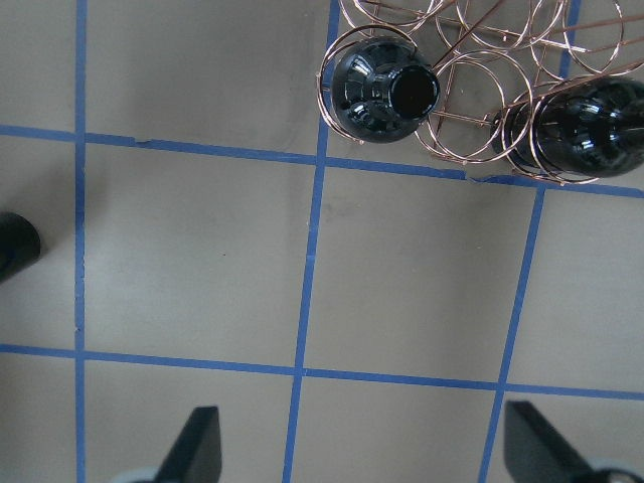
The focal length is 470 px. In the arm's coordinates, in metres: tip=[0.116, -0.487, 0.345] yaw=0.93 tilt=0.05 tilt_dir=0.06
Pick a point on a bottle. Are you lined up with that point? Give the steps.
Bottle: pixel (385, 90)
Spot straight below the gripper: (324, 246)
Error right in the image: about 0.024 m
Error up in the image: about 0.120 m
Image right, in the arm's axes = (cos(yaw), sin(yaw)) = (cos(0.93), sin(0.93)) = (0.598, 0.802)
Image up, in the arm's axes = (-sin(yaw), cos(yaw)) = (-0.802, 0.598)
Move = error right * image right + error up * image up = 0.024 * (0.598, 0.802) + 0.120 * (-0.802, 0.598) = (-0.082, 0.091) m
New position = tip + move = (0.116, -0.487) + (-0.082, 0.091) = (0.034, -0.396) m
Distance to move = sqrt((-0.082)^2 + 0.091^2) = 0.122 m
Lined up (within 0.02 m)? 0.122 >= 0.02, so no
